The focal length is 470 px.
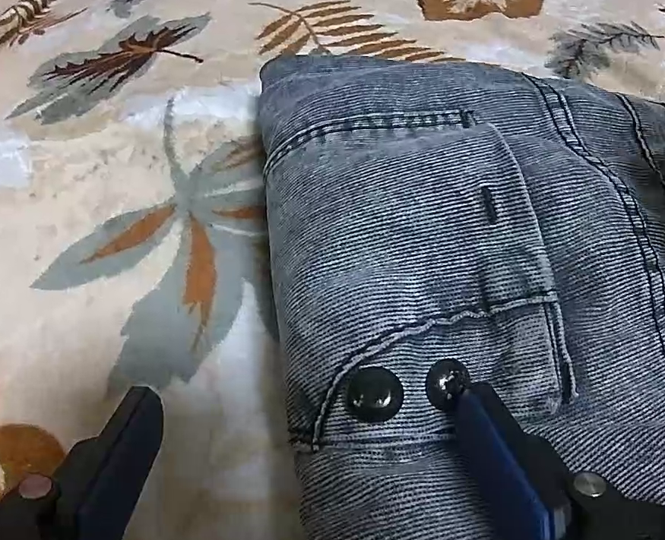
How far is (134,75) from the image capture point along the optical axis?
0.867 feet

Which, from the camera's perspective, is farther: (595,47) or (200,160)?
(595,47)

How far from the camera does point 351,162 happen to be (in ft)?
0.490

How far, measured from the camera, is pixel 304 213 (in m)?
0.146

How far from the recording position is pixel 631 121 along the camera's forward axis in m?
0.164

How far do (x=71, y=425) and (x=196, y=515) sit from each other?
0.056m

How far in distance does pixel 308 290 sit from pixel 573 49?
0.318 metres

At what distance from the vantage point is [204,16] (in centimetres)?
32.3

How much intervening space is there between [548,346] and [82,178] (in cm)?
21.9

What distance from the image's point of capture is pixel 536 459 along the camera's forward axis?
0.079 m

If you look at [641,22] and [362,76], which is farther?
[641,22]

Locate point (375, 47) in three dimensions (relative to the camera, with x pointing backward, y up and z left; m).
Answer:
(-0.288, 0.149, -0.031)

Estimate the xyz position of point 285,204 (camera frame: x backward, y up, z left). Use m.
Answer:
(-0.156, 0.022, 0.016)

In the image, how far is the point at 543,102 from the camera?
170mm

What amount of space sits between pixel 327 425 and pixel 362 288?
37 mm

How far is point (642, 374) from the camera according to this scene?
10.9 cm

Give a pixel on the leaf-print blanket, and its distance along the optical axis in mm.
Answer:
(20, 219), 196 mm

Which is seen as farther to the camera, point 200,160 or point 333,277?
point 200,160
